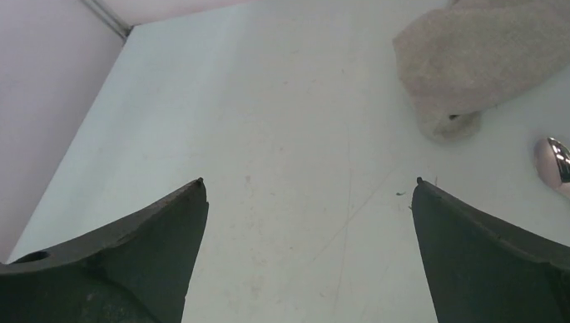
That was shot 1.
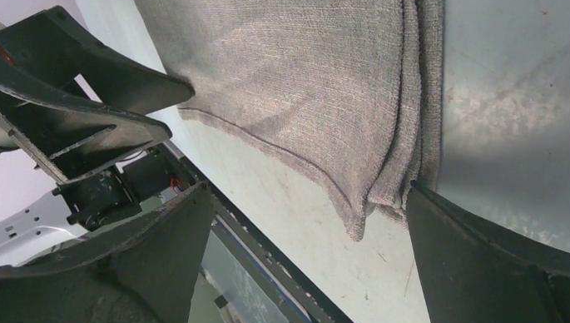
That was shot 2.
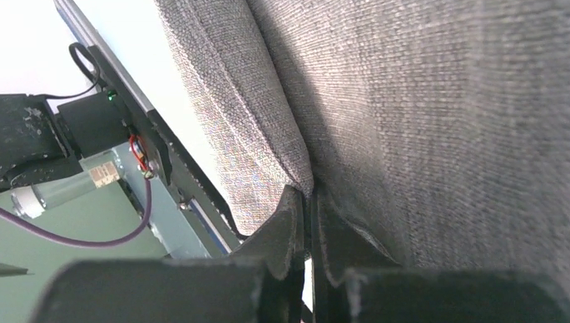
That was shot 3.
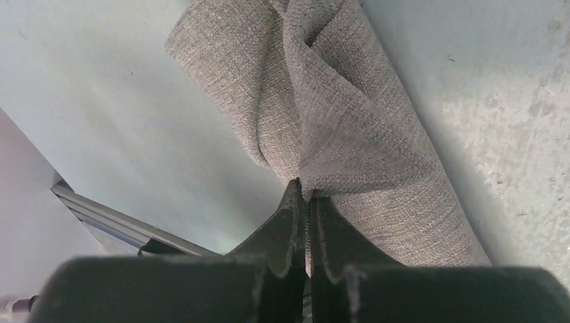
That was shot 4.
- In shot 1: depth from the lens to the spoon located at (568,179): 36.6 cm
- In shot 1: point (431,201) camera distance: 12.4 cm
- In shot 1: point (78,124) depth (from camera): 94.5 cm
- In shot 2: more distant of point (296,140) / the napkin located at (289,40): point (296,140)
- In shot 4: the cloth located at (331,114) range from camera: 12.5 cm
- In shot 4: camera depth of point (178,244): 42.4 cm
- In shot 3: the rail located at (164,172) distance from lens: 39.9 cm
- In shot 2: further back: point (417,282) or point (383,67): point (417,282)
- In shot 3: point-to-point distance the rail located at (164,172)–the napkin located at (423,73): 35.8 cm
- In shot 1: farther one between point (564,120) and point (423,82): point (423,82)
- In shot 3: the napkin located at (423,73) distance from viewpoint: 8.2 cm
